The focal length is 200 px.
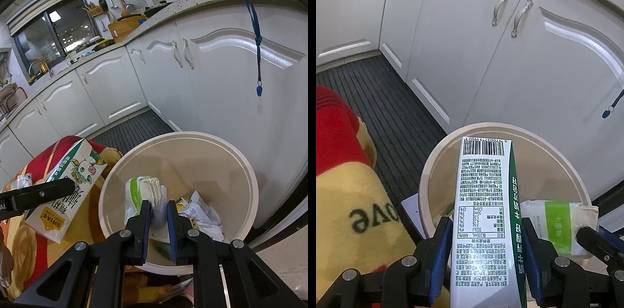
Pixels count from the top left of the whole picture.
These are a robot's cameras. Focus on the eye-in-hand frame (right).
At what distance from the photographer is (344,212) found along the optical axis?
0.120m

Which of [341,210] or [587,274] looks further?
[341,210]

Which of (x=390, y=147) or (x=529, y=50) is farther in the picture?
(x=390, y=147)

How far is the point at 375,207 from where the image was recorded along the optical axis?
0.133 m

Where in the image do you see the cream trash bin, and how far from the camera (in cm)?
(567, 164), 32.4 cm

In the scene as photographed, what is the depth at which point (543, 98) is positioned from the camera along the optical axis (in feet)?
1.431

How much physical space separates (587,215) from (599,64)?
309mm

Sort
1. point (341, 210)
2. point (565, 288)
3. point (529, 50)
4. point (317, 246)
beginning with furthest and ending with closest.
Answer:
point (529, 50), point (341, 210), point (317, 246), point (565, 288)

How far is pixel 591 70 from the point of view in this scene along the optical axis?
1.059ft

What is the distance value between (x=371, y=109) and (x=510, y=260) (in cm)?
95.0

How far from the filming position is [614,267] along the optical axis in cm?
10.8

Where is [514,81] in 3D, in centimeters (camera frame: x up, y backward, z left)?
(18.4, -48.1, -10.7)

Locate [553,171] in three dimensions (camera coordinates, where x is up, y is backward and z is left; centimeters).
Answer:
(-3.0, -34.2, -14.9)

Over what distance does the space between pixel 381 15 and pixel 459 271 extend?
132.0 cm

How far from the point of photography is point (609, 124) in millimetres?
333

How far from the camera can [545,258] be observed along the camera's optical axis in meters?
0.075

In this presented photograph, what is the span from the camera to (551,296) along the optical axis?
0.184ft

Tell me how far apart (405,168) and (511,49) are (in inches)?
21.38
